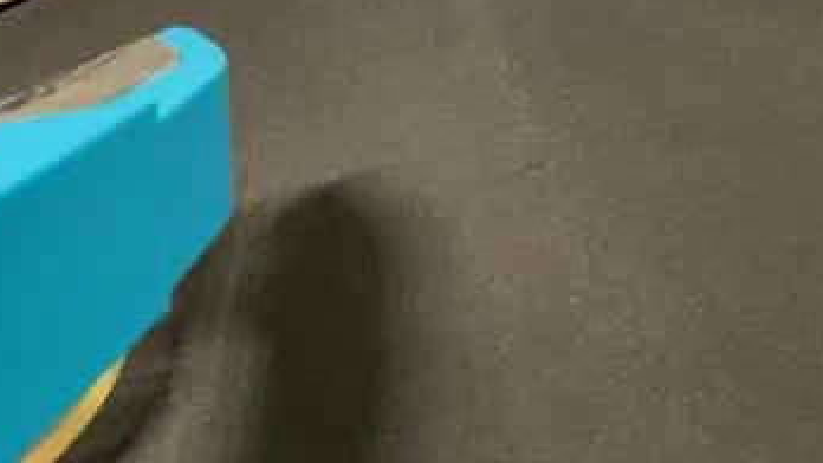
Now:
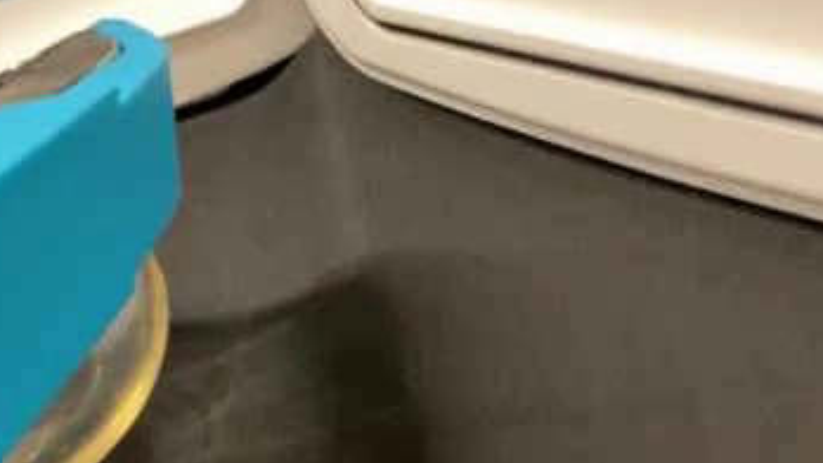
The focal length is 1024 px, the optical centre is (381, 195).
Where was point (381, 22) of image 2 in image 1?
out of view
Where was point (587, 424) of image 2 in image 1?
[737, 140]
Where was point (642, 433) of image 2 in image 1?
[796, 144]
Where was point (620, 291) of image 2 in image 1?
[761, 32]
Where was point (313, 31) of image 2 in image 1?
out of view
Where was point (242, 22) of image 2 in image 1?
out of view
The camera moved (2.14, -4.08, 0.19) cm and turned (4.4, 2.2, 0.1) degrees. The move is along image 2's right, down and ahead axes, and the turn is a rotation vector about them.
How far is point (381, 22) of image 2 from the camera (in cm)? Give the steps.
In image 1: out of view, so can't triangulate
Depth by eye ~ 31.5 cm
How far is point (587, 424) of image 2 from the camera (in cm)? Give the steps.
In image 1: (737, 140)
Lens distortion: small
With the camera's turn undone = (737, 140) rotated by (-4.4, -2.2, -0.1) degrees = (693, 218)
Parallax in y = 218 - 424 = -206 px
Pixels from centre = 218 - 195 = 23 px
Depth = (focal length * move down - pixels from centre * move ahead) / parallax = (1024 * (-4.08) - 23 * 0.19) / (-206) = (-4177.92 - 4.37) / (-206) = -4182.29 / (-206) = 20.3 cm
